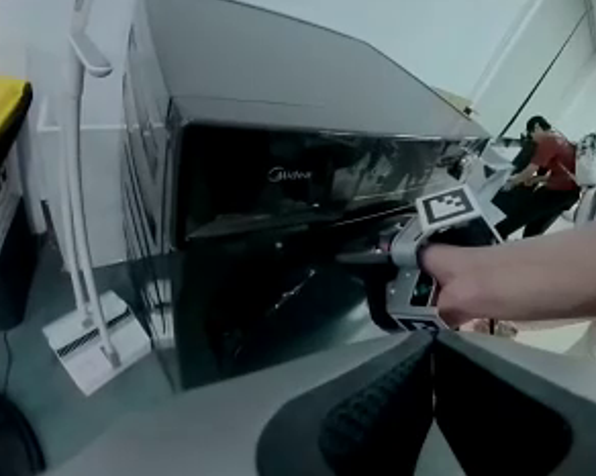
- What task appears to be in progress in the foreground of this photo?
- Operating an appliance with hand-held grippers
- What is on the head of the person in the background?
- A dark cap
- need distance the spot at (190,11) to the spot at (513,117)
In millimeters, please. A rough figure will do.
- Roughly 3555 millimetres in a straight line.
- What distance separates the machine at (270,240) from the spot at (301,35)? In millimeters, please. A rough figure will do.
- Around 422 millimetres.
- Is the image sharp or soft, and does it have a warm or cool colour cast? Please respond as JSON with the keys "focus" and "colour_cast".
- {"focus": "soft", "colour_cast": "cool"}
